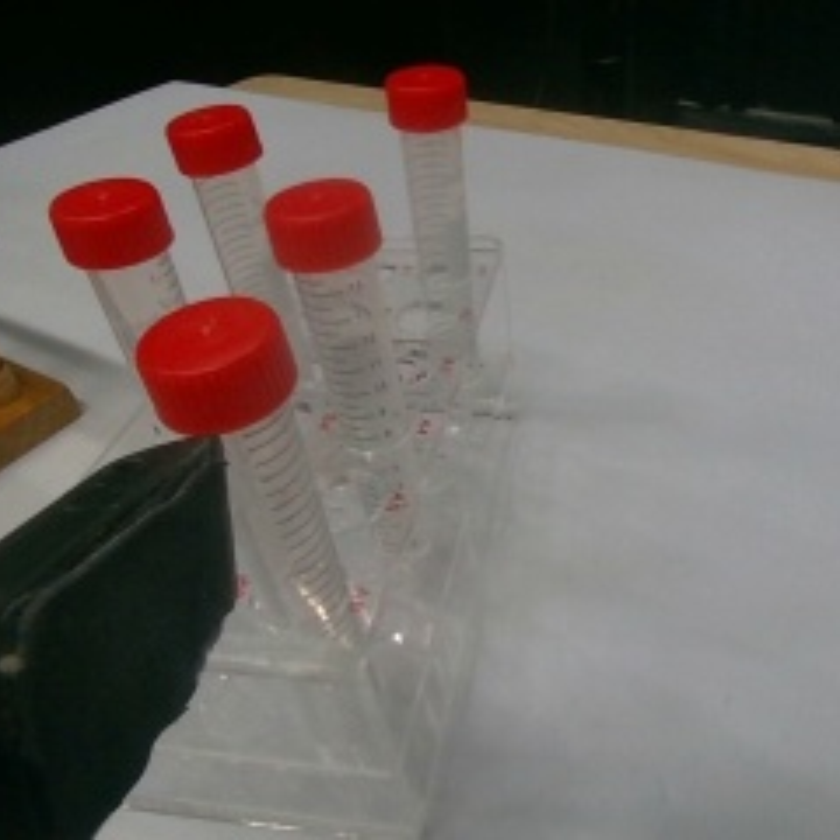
* **the red screw cap at (x=211, y=131) width estimate:** 19 mm
* **the red screw cap at (x=211, y=131) depth:** 179 mm
